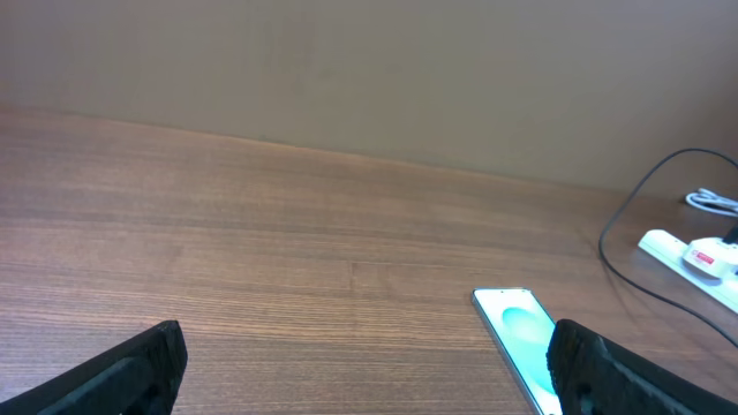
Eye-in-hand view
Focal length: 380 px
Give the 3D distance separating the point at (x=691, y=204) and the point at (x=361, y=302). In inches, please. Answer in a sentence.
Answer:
The actual distance between the point at (x=691, y=204) and the point at (x=361, y=302) is close to 31.0 inches.
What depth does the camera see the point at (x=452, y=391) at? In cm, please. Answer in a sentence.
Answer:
In camera coordinates, the point at (x=452, y=391) has a depth of 27.9 centimeters.
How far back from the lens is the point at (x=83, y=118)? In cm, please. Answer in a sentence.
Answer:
The distance from the camera to the point at (x=83, y=118) is 53.8 centimeters.
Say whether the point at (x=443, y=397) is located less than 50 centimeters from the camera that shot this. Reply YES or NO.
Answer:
YES
